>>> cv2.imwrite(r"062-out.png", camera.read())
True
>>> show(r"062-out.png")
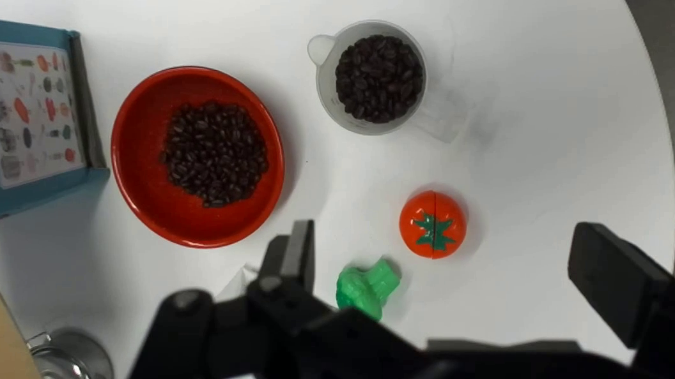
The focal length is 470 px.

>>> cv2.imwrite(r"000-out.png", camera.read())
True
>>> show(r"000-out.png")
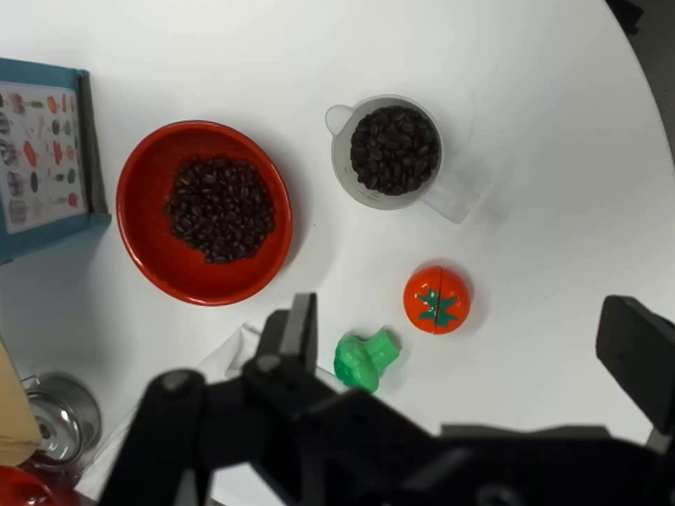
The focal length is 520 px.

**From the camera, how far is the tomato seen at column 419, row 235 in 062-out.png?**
Approximately 40.3 cm

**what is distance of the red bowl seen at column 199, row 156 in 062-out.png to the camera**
Approximately 46.1 cm

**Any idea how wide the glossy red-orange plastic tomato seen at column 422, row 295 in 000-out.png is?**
Approximately 5.8 cm

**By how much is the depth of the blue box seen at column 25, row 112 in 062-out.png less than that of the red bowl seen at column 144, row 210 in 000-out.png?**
9.1 cm

